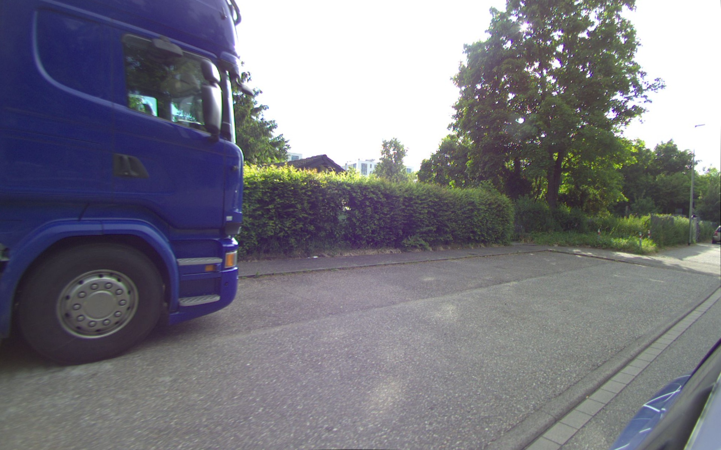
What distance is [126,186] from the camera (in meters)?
3.38

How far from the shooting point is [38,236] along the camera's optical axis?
2.99 m

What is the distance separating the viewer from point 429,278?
25.8ft

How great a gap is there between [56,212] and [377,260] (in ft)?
23.7

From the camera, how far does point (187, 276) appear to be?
3744 millimetres

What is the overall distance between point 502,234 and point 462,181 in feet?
40.3

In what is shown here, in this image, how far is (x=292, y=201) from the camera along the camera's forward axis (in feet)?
30.2

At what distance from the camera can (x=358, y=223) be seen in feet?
36.2

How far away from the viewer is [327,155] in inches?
529

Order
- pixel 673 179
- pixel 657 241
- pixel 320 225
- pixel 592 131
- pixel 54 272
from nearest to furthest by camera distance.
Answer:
pixel 54 272, pixel 320 225, pixel 592 131, pixel 657 241, pixel 673 179

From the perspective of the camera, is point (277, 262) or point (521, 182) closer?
point (277, 262)

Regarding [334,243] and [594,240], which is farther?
[594,240]

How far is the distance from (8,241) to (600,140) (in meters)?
20.8

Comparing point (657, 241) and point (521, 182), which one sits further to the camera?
point (521, 182)

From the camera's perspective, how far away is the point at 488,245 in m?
15.3

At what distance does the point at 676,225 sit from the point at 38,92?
1140 inches

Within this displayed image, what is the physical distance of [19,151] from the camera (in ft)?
9.44

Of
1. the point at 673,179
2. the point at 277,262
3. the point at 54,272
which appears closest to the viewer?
the point at 54,272

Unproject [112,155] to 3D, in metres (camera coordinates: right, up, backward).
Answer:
(-2.14, 0.55, -3.28)

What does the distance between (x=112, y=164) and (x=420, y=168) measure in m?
26.7

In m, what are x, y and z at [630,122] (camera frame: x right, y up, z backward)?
(13.73, 4.75, -18.61)

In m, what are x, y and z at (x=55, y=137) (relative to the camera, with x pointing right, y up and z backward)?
(-2.42, 0.65, -3.00)

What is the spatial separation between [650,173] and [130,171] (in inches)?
2669
